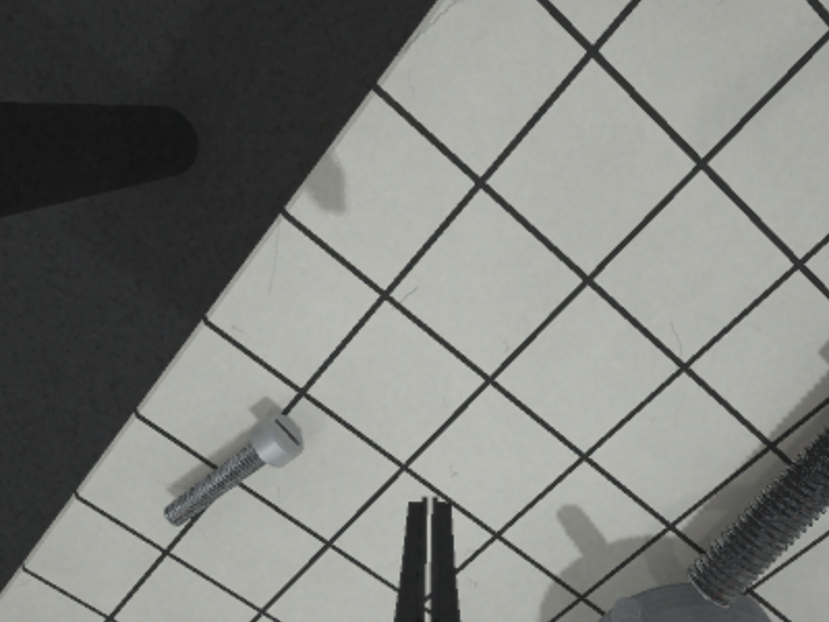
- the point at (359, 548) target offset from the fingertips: 3 centimetres to the left / 10 centimetres down / 13 centimetres forward
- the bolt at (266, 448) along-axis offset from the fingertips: 10 centimetres
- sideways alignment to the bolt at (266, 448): 6 centimetres to the left
